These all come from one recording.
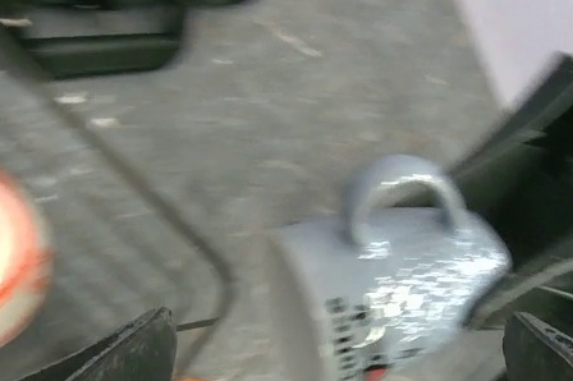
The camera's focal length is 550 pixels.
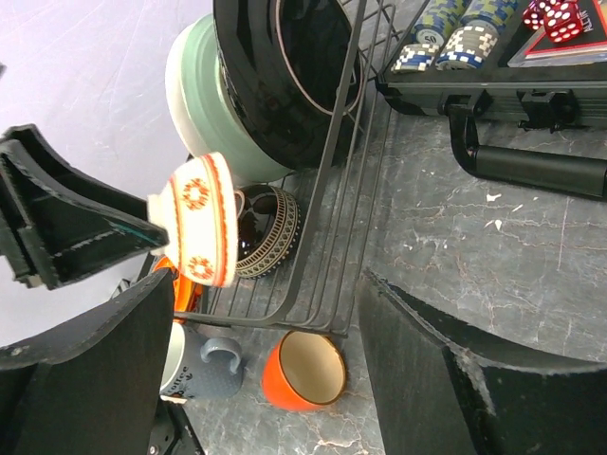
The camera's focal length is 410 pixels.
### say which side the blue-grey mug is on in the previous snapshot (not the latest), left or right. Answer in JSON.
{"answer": "right"}

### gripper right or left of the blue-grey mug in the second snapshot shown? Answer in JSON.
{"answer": "right"}

